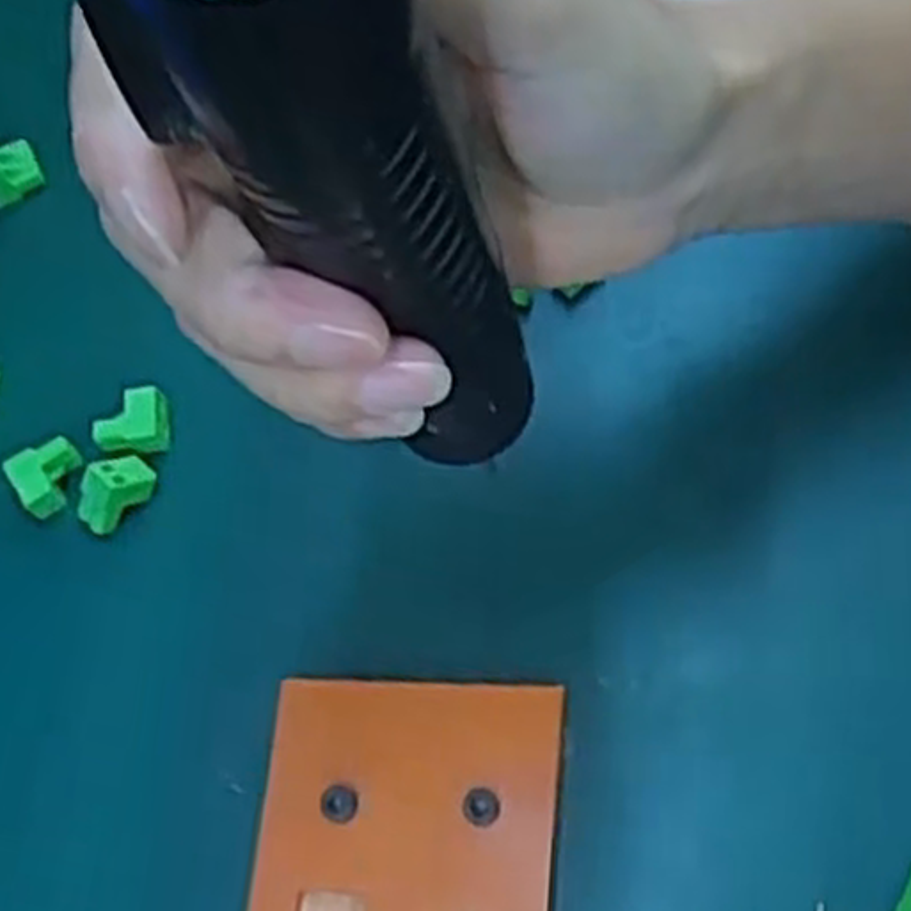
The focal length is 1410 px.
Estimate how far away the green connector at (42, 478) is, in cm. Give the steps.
Edges: (13, 495), (83, 460)
Actual size ≈ 2.2 cm
Size in the image = √((83 − 13)² + (495 − 460)²) = 78 px
Depth = focal length × actual size ÷ size in the image = 1410 × 2.2 ÷ 78 = 39.8 cm
